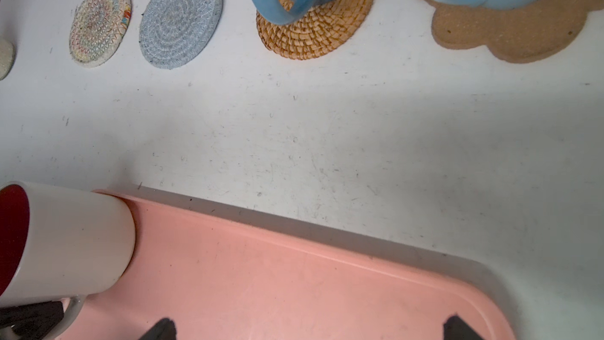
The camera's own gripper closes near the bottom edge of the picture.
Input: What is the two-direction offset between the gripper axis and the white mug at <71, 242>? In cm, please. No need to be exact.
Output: left 18 centimetres; down 6 centimetres
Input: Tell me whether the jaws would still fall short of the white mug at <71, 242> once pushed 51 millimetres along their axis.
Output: yes
